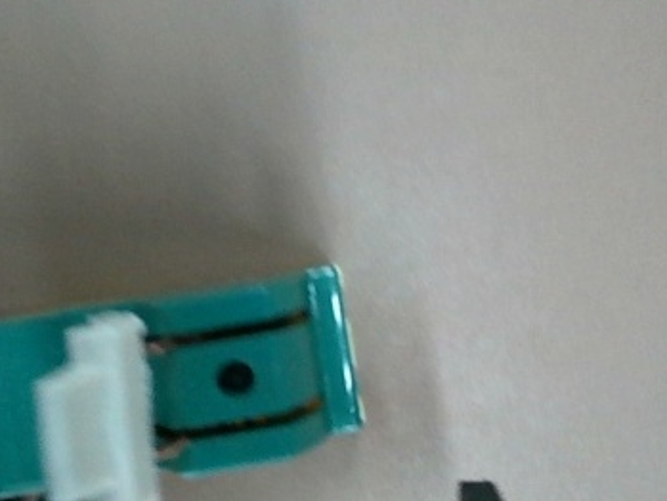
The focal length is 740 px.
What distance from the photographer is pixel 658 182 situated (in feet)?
0.735

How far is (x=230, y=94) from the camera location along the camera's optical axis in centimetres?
21.4

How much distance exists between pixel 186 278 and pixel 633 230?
134 millimetres

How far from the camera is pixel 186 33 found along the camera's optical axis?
214 millimetres

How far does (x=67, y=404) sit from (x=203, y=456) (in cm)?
4.1

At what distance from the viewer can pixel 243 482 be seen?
0.697 feet

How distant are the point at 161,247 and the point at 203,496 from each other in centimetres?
7.2

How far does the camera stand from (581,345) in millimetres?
221

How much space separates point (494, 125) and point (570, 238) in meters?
0.041

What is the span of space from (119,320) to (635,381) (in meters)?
0.155

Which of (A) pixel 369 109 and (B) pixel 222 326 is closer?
(B) pixel 222 326

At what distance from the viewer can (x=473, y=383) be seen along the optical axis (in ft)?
0.717

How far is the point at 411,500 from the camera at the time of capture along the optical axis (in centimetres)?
21.6

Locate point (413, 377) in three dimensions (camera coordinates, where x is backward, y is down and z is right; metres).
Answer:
(-0.217, 0.037, 0.023)

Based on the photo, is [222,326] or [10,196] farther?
[10,196]

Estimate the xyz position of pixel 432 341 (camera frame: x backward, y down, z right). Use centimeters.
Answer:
(-21.8, 2.7, 2.9)

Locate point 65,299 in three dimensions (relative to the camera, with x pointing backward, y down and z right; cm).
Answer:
(-20.9, 1.4, -7.6)

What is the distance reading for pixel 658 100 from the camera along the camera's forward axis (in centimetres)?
22.5

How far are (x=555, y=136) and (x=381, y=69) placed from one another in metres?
0.056

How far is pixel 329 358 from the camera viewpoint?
0.622ft
